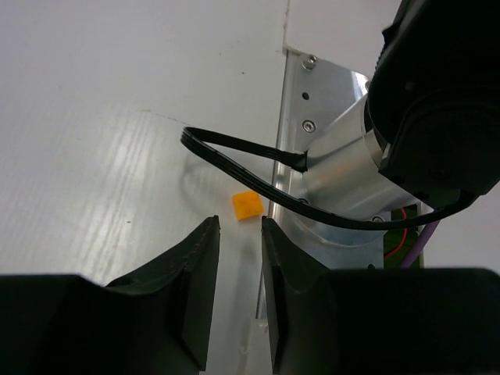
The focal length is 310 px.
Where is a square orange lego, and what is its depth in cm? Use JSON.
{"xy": [247, 203], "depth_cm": 20.1}
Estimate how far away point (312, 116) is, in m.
0.23
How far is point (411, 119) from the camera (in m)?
0.10
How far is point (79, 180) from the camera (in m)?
0.18
